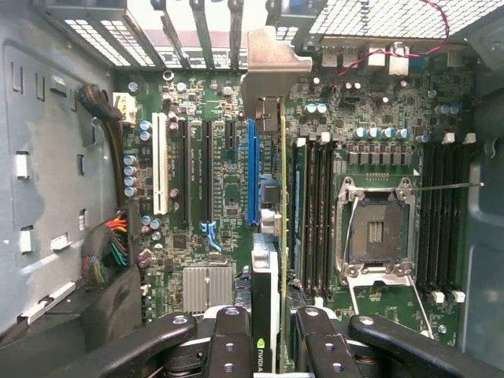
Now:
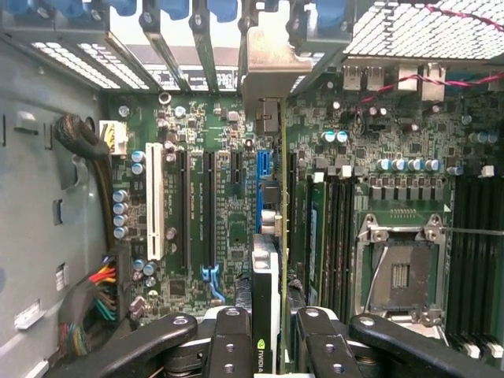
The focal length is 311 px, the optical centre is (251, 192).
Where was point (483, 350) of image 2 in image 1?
[447, 295]
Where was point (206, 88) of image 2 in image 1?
[204, 66]
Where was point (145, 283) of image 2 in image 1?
[151, 237]
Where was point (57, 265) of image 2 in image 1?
[80, 209]
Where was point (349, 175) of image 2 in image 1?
[327, 140]
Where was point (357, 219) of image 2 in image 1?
[337, 181]
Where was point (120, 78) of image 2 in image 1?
[131, 55]
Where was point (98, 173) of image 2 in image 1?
[111, 138]
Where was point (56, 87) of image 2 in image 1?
[79, 60]
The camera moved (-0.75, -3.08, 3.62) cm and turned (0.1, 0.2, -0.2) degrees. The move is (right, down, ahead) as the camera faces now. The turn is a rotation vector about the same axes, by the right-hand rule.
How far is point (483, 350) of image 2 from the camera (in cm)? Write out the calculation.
In image 1: (447, 295)
Lens distortion: small
With the camera's turn undone = (447, 295) rotated by (-0.1, -0.2, 0.2) degrees = (445, 296)
Shift in y = 296 - 350 = -54 px
Pixels from centre = 296 - 192 = 104 px
Depth = (focal length * move down - pixels from centre * move ahead) / shift = (311 * (-3.08) - 104 * 3.62) / (-54) = (-957.88 - 376.48) / (-54) = -1334.36 / (-54) = 24.7 cm
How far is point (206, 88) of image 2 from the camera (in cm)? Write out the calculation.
In image 1: (204, 66)
Lens distortion: small
With the camera's turn undone = (204, 66) rotated by (-0.1, -0.2, 0.2) degrees = (203, 66)
Shift in y = 66 - 88 = -22 px
Pixels from centre = 66 - 192 = -126 px
Depth = (focal length * move down - pixels from centre * move ahead) / shift = (311 * (-3.08) - (-126) * 3.62) / (-22) = (-957.88 - (-456.12)) / (-22) = -501.76 / (-22) = 22.8 cm
